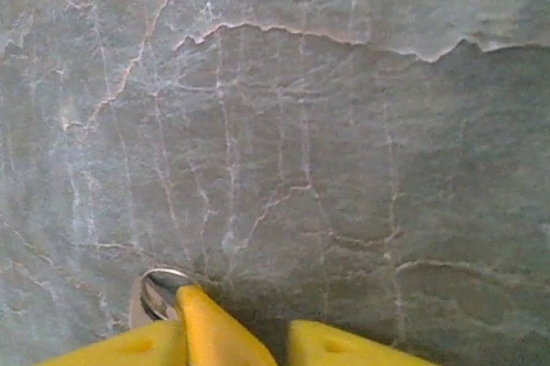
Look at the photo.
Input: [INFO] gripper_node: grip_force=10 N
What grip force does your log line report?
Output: 10 N
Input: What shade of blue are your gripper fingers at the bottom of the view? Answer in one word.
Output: Yellow
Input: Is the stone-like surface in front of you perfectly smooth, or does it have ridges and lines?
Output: It is rough, with ridges and lines running across it.
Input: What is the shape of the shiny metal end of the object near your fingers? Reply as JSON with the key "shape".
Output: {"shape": "rounded"}
